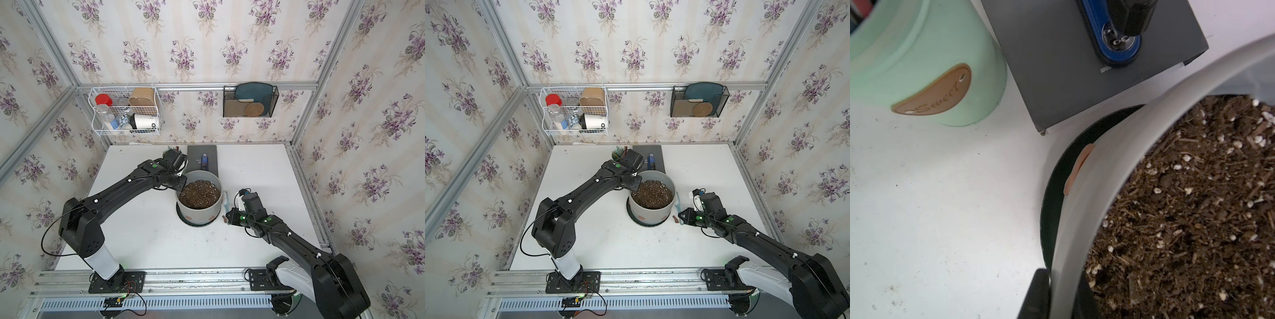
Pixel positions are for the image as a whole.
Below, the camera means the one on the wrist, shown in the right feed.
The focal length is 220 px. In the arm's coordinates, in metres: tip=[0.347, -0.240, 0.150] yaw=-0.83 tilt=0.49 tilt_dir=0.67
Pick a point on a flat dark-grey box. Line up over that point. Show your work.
Flat dark-grey box: at (1038, 59)
Going straight down, the gripper lands at: (1061, 279)
Gap right in the picture ≈ -0.016 m
Gap up in the picture ≈ 0.131 m
Picture right, in the arm's axes = (cos(yaw), sin(yaw)) = (cos(-0.83), sin(-0.83)) = (0.675, -0.738)
Picture up, in the arm's axes = (-sin(yaw), cos(yaw)) = (0.738, 0.675)
Move = gap right * picture right + gap up * picture up = -0.016 * (0.675, -0.738) + 0.131 * (0.738, 0.675) = (0.086, 0.100) m
Goal = tip + move = (0.347, -0.240) + (0.086, 0.100) = (0.433, -0.140) m
Distance to move = sqrt(0.086^2 + 0.100^2) = 0.132 m
Lined up before the move (within 0.02 m)? 0.132 >= 0.02, so no
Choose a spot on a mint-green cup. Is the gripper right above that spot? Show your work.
Mint-green cup: at (912, 42)
Going straight down, the gripper lands at: (1061, 279)
Gap right in the picture ≈ -0.070 m
Gap up in the picture ≈ 0.100 m
Picture right, in the arm's axes = (cos(yaw), sin(yaw)) = (cos(-0.83), sin(-0.83)) = (0.675, -0.738)
Picture up, in the arm's axes = (-sin(yaw), cos(yaw)) = (0.738, 0.675)
Move = gap right * picture right + gap up * picture up = -0.070 * (0.675, -0.738) + 0.100 * (0.738, 0.675) = (0.027, 0.119) m
Goal = tip + move = (0.347, -0.240) + (0.027, 0.119) = (0.374, -0.121) m
Distance to move = sqrt(0.027^2 + 0.119^2) = 0.122 m
Lined up (within 0.02 m)? 0.122 >= 0.02, so no
